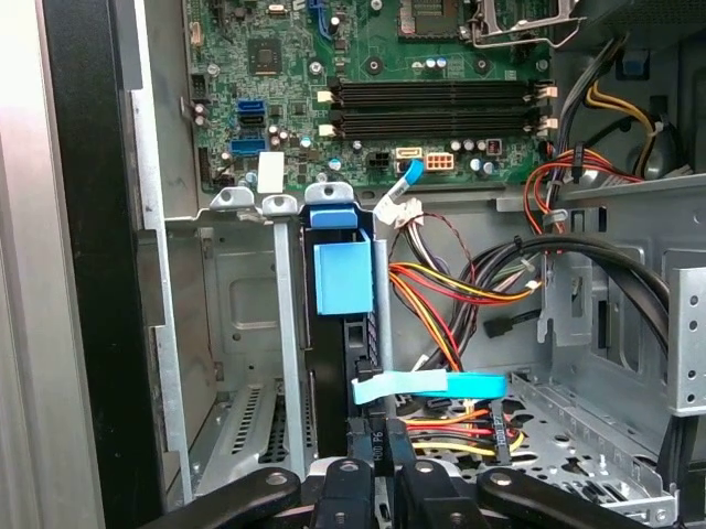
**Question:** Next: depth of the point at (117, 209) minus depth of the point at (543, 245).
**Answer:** -5.2 inches.

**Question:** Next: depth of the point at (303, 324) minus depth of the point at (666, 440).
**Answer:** -1.3 inches.

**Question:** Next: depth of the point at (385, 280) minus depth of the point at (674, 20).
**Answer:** -4.1 inches.

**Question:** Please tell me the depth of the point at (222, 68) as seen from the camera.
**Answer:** 11.0 inches.

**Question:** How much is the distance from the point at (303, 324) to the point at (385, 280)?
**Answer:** 1.4 inches.

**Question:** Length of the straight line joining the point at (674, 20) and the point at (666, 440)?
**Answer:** 10.1 inches.

